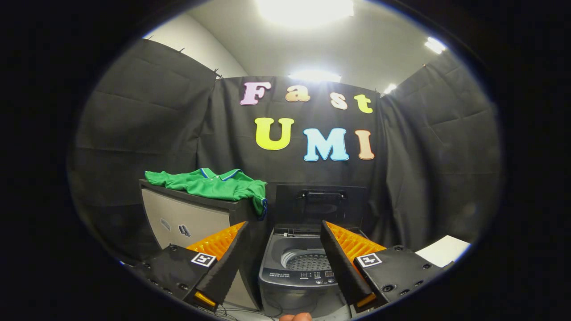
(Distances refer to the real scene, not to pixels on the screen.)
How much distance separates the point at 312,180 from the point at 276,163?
0.31 metres

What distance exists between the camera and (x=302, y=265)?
36.6cm

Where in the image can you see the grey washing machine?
(299, 272)

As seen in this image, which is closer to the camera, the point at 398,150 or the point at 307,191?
the point at 307,191

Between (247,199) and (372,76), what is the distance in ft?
10.16

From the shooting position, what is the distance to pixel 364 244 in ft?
0.28

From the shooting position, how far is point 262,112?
1.15m

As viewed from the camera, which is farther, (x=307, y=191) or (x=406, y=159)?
(x=406, y=159)

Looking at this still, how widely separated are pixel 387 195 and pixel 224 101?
65.63 inches

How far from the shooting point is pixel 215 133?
1.03 metres

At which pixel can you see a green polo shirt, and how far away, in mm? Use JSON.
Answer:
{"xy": [209, 183], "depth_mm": 342}

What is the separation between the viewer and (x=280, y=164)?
1.10 metres

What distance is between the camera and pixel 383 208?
0.99 m

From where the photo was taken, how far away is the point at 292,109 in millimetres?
1176

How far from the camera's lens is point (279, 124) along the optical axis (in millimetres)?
1153

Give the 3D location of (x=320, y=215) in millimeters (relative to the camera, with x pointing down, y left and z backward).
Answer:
(232, -116, -507)

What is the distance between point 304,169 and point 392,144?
78.9 cm

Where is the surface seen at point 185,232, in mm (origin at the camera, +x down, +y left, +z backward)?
(208, 269, -248)
